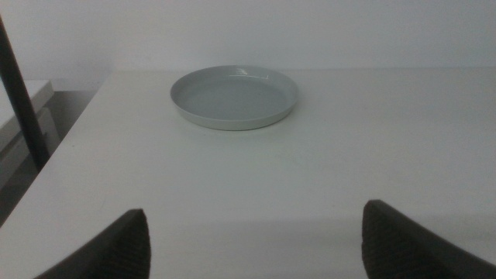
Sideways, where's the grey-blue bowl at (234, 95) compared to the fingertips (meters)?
It comes to 0.023 meters left.
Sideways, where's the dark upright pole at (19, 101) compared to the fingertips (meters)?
It comes to 0.244 meters left.
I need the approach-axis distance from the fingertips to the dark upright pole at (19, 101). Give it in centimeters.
26.1 centimeters more.
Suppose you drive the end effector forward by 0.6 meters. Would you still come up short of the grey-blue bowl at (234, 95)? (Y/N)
N
